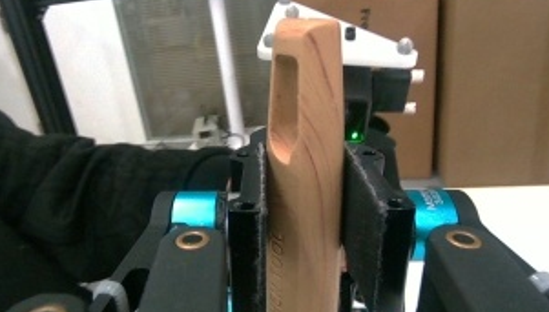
Q1. Which is further into the scene, pixel (471, 135) or pixel (154, 13)?
A1. pixel (154, 13)

Q2. What's the z-distance of pixel (296, 183) from the camera, in centimetres? Just the number.
A2. 8.8

Q3. How far does pixel (20, 159) lie from the point of view of this shot, in centimetres? Just the number.
A3. 36.7

